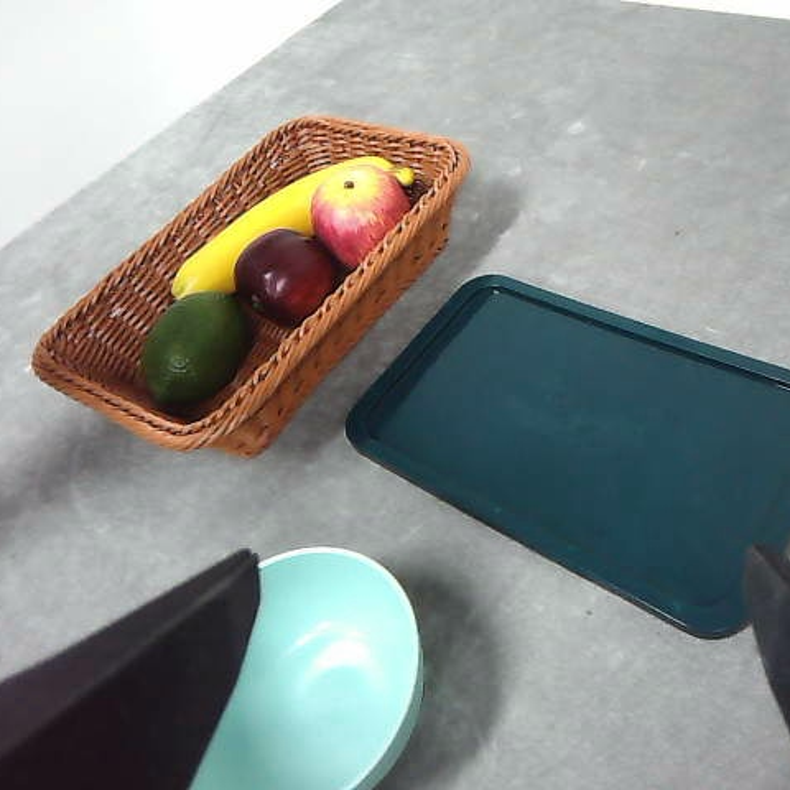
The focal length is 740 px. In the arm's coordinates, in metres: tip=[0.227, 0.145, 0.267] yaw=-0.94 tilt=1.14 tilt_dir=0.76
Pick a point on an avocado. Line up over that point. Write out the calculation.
Avocado: pixel (191, 346)
Where the gripper would land: below the image
Error right in the image ≈ -0.247 m
Error up in the image ≈ 0.282 m
Image right, in the arm's axes = (cos(yaw), sin(yaw)) = (cos(-0.94), sin(-0.94)) = (0.590, -0.808)
Image up, in the arm's axes = (-sin(yaw), cos(yaw)) = (0.808, 0.590)
Move = error right · image right + error up · image up = -0.247 · (0.590, -0.808) + 0.282 · (0.808, 0.590) = (0.082, 0.366) m
Goal = tip + move = (0.227, 0.145) + (0.082, 0.366) = (0.309, 0.511) m
Length of the move = √(0.082² + 0.366²) = 0.375 m
Lined up already (within 0.02 m)? 0.375 ≥ 0.02, so no
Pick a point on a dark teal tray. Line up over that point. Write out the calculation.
Dark teal tray: pixel (606, 446)
Where the gripper would land: below the image
Error right in the image ≈ 0.002 m
Error up in the image ≈ 0.203 m
Image right, in the arm's axes = (cos(yaw), sin(yaw)) = (cos(-0.94), sin(-0.94)) = (0.590, -0.808)
Image up, in the arm's axes = (-sin(yaw), cos(yaw)) = (0.808, 0.590)
Move = error right · image right + error up · image up = 0.002 · (0.590, -0.808) + 0.203 · (0.808, 0.590) = (0.165, 0.118) m
Goal = tip + move = (0.227, 0.145) + (0.165, 0.118) = (0.392, 0.263) m
Length of the move = √(0.165² + 0.118²) = 0.203 m
Lined up already (within 0.02 m)? 0.203 ≥ 0.02, so no
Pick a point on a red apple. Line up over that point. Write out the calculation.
Red apple: pixel (357, 211)
Where the gripper would land: below the image
Error right in the image ≈ -0.139 m
Error up in the image ≈ 0.366 m
Image right, in the arm's axes = (cos(yaw), sin(yaw)) = (cos(-0.94), sin(-0.94)) = (0.590, -0.808)
Image up, in the arm's axes = (-sin(yaw), cos(yaw)) = (0.808, 0.590)
Move = error right · image right + error up · image up = -0.139 · (0.590, -0.808) + 0.366 · (0.808, 0.590) = (0.214, 0.328) m
Goal = tip + move = (0.227, 0.145) + (0.214, 0.328) = (0.441, 0.473) m
Length of the move = √(0.214² + 0.328²) = 0.392 m
Lined up already (within 0.02 m)? 0.392 ≥ 0.02, so no
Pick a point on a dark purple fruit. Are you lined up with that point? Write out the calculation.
Dark purple fruit: pixel (288, 274)
Where the gripper would land: below the image
Error right in the image ≈ -0.186 m
Error up in the image ≈ 0.328 m
Image right, in the arm's axes = (cos(yaw), sin(yaw)) = (cos(-0.94), sin(-0.94)) = (0.590, -0.808)
Image up, in the arm's axes = (-sin(yaw), cos(yaw)) = (0.808, 0.590)
Move = error right · image right + error up · image up = -0.186 · (0.590, -0.808) + 0.328 · (0.808, 0.590) = (0.155, 0.344) m
Goal = tip + move = (0.227, 0.145) + (0.155, 0.344) = (0.382, 0.489) m
Length of the move = √(0.155² + 0.344²) = 0.377 m
Lined up (within 0.02 m)? 0.377 ≥ 0.02, so no
